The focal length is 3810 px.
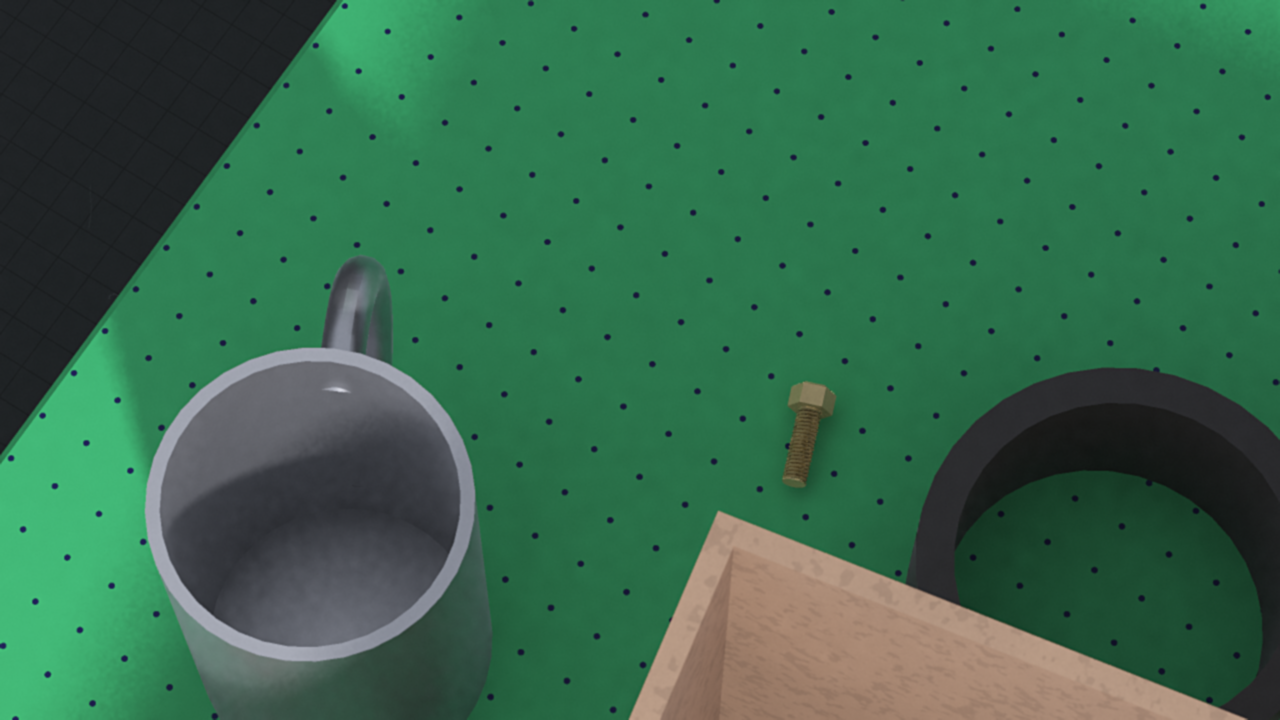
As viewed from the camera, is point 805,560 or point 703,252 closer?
point 805,560

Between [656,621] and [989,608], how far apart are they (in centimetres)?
7.8

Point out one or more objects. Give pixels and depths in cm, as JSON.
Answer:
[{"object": "bolt", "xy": [805, 428], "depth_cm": 90.0}]

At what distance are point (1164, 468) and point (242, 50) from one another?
1.00 m

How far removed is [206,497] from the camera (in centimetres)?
83.8

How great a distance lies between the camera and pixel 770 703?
75.1 cm

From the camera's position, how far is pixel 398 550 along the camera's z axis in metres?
0.89

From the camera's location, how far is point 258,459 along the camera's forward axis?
2.779ft

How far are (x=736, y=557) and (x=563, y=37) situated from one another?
0.30 metres

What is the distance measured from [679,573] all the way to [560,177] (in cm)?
10.5

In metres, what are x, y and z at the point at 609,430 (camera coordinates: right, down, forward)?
(-0.007, 0.017, 0.907)

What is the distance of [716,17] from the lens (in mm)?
944

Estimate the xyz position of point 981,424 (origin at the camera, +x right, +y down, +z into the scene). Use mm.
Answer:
(77, 14, 856)

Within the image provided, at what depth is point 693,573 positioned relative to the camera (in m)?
0.67

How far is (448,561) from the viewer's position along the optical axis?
2.578ft

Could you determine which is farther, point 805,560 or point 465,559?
point 465,559

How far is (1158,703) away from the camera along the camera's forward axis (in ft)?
2.15

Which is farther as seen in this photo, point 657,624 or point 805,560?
point 657,624
